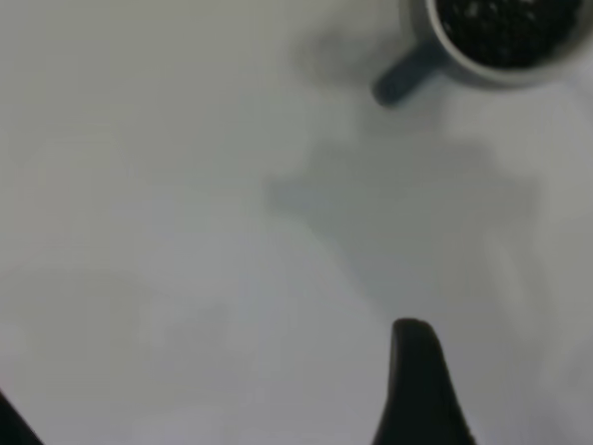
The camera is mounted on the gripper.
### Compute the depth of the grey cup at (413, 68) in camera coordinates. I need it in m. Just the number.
0.339

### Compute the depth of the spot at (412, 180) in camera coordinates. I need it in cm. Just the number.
37.6

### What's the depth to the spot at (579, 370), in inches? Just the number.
15.0

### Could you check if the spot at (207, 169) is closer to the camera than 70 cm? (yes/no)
Yes

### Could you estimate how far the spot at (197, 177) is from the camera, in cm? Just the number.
40.3

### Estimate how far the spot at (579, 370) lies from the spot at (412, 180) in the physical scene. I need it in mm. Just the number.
158

